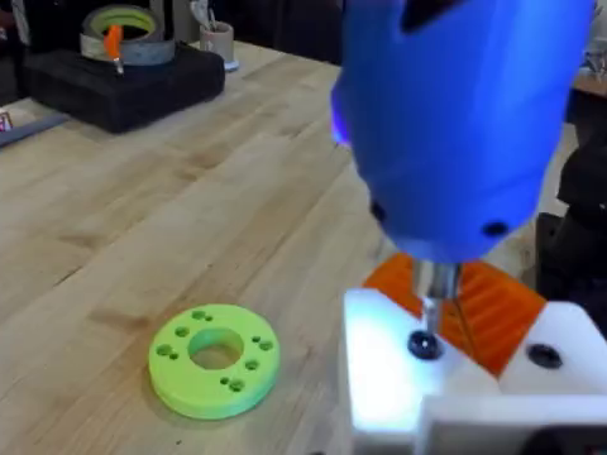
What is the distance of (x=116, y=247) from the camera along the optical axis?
0.43 metres

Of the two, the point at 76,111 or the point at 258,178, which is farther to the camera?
the point at 76,111

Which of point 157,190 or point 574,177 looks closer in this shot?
point 574,177

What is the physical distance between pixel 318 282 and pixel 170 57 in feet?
1.46

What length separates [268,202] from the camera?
514 mm

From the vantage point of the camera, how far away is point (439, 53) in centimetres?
8.0

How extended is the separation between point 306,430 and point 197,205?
0.902 feet

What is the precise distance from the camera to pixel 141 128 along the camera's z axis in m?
0.63

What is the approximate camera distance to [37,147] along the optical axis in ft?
1.83

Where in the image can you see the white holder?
(429,378)

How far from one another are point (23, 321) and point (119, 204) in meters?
0.16

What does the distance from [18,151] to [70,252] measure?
20.9cm

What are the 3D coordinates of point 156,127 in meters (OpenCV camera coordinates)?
(-0.200, -0.137, 0.637)

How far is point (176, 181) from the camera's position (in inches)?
20.89

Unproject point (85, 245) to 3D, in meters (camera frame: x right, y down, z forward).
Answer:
(-0.196, 0.017, 0.424)

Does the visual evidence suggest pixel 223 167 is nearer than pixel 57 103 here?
Yes

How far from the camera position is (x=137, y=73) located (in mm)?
618

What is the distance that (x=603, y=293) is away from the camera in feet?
1.36
